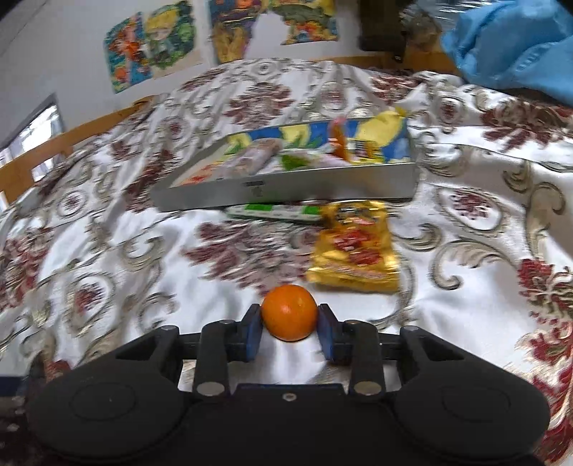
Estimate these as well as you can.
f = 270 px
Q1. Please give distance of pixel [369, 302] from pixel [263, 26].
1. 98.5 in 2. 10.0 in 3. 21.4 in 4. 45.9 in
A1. 4.

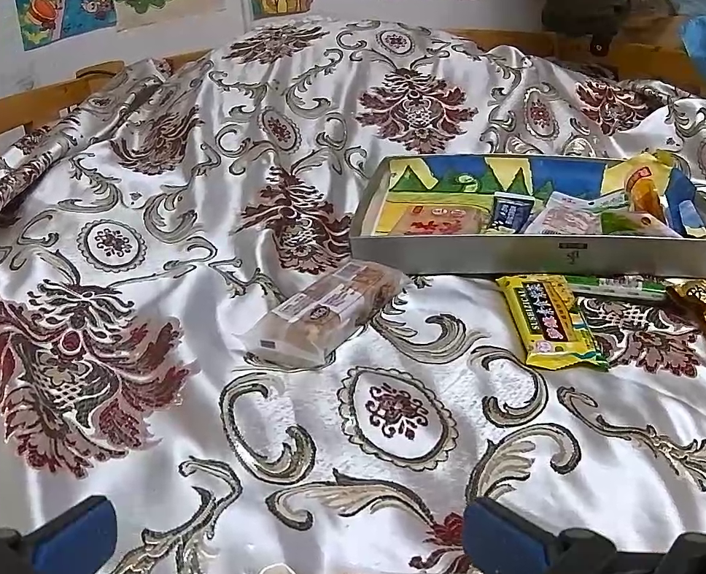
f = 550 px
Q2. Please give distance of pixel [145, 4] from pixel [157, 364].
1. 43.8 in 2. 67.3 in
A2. 1.

